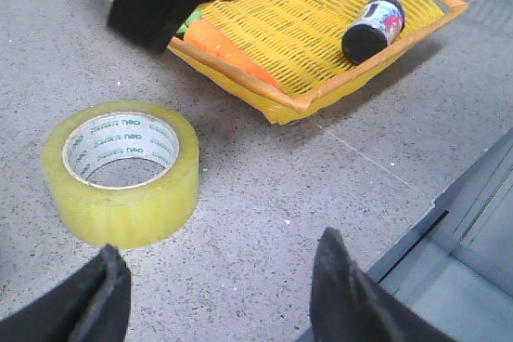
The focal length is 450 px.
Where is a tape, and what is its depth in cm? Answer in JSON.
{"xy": [129, 217], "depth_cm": 30.4}
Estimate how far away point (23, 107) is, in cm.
42.9
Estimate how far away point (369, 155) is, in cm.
40.7
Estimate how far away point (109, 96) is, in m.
0.447
